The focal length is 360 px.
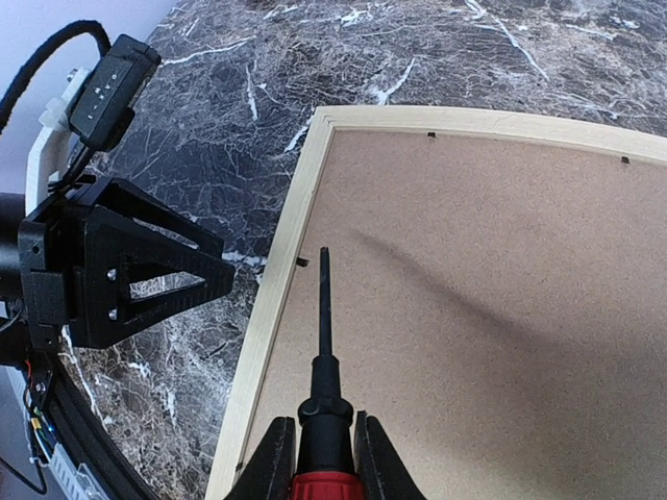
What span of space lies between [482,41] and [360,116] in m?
0.131

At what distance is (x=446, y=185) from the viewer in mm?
191

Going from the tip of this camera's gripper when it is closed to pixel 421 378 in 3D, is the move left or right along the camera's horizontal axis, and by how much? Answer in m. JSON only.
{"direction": "right", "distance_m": 0.048}

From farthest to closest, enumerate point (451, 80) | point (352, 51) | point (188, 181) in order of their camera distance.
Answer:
point (188, 181)
point (352, 51)
point (451, 80)

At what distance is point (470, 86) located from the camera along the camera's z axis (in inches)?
8.89

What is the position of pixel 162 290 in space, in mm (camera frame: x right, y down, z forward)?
(-136, 33, 279)

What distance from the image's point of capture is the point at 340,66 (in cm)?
27.8

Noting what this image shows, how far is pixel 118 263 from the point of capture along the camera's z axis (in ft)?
0.462

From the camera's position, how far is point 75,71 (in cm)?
11.7

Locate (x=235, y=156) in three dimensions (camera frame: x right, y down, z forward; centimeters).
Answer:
(-7.6, -8.0, 29.0)

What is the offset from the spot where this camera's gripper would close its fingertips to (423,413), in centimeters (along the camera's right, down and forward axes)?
(4.9, 2.9, 6.7)

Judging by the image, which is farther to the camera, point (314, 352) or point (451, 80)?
point (451, 80)

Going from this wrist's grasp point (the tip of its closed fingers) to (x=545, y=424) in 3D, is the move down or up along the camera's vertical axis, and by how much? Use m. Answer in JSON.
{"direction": "down", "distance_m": 0.032}

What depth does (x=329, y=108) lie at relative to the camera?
0.233m

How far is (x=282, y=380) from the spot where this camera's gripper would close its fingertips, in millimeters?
105

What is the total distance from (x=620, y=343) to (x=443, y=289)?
0.100 metres

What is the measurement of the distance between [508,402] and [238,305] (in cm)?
18.2

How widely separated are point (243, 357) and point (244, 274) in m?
0.067

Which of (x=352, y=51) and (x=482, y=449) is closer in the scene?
(x=482, y=449)

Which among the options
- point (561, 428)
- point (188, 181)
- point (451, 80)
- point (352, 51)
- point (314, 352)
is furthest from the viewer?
point (188, 181)

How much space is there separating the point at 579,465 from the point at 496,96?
23.3 cm

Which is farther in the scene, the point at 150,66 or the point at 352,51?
the point at 352,51

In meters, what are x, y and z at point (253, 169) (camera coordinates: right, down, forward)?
(-0.056, -0.065, 0.277)

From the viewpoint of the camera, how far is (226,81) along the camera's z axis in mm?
333

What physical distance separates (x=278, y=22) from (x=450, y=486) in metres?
0.431

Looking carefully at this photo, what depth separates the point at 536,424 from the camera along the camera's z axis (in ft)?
0.449

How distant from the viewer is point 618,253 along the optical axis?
14.2 centimetres
